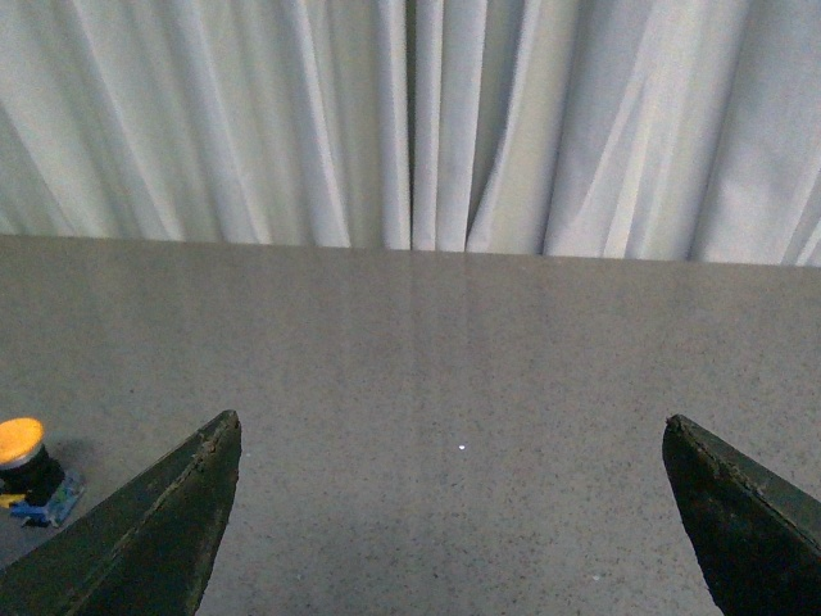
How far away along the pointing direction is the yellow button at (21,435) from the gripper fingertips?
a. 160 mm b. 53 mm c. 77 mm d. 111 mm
a. 160 mm

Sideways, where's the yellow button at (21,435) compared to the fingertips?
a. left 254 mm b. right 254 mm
a. left 254 mm

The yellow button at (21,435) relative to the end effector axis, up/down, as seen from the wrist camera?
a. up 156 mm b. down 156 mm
b. down 156 mm

